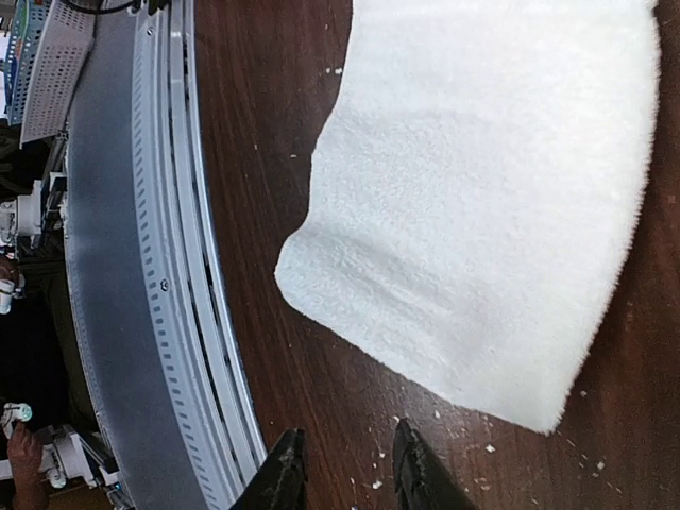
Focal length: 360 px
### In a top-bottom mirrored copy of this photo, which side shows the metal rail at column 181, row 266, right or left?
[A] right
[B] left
[B] left

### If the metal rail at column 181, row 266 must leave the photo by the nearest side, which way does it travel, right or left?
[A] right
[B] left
[B] left

